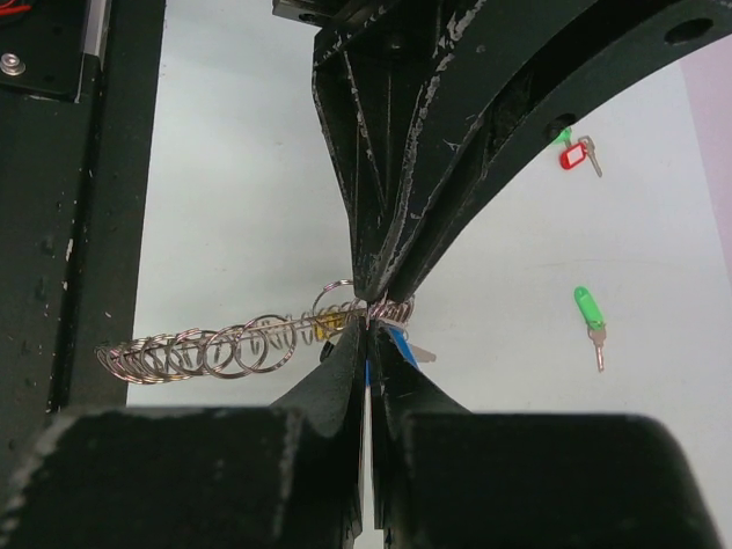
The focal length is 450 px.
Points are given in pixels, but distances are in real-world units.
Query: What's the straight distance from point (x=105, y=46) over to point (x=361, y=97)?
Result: About 12.8 in.
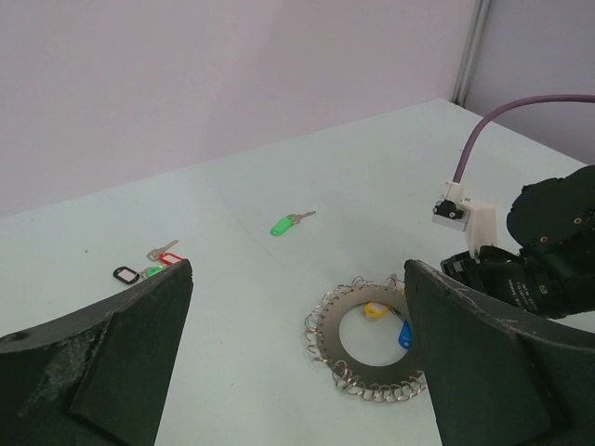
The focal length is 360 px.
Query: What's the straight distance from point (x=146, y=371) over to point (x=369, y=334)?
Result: About 14.7 in.
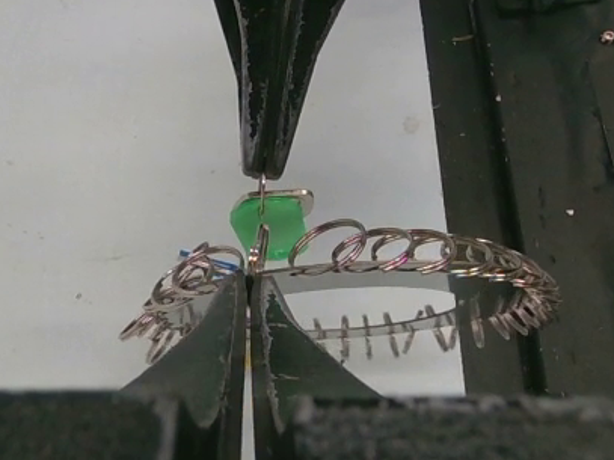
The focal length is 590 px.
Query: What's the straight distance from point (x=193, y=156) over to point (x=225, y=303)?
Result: About 12.7 in.
